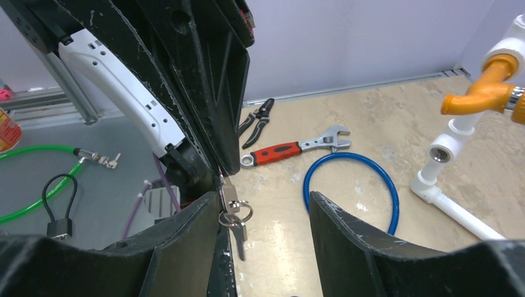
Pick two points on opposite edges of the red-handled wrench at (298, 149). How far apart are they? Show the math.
Actual size ≈ 24.8 cm
Opposite edges: (246, 167), (349, 133)
Apparent size = √((349 - 246)² + (167 - 133)²) = 108 px
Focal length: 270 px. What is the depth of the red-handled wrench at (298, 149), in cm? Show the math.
Distance from the camera = focal length × actual size / apparent size = 270 × 24.8 / 108 = 62.0 cm
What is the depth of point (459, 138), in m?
0.384
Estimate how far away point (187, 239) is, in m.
0.088
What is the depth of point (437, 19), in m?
0.679
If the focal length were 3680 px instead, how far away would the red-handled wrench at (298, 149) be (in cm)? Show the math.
Distance from the camera = focal length × actual size / apparent size = 3680 × 24.8 / 108 = 845.0 cm
